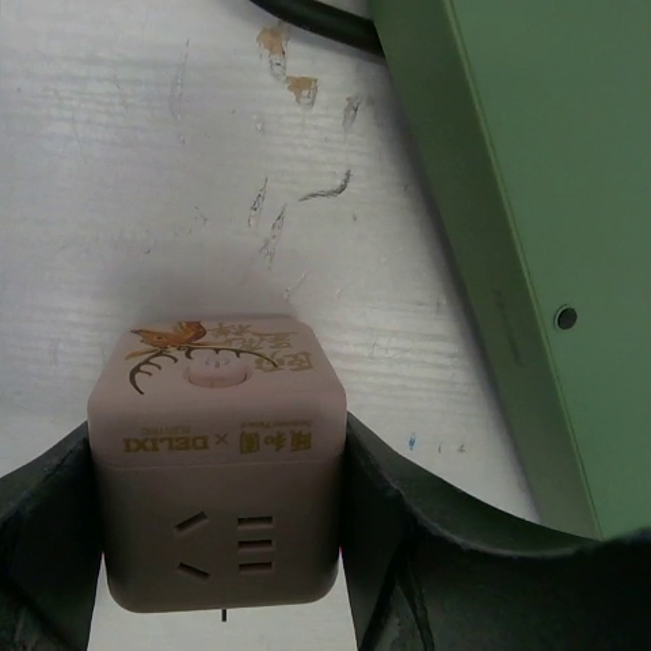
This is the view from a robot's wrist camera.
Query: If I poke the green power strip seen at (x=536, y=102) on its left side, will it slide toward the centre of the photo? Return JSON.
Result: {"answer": "no"}
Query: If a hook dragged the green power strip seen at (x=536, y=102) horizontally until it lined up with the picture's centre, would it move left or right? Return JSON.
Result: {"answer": "left"}
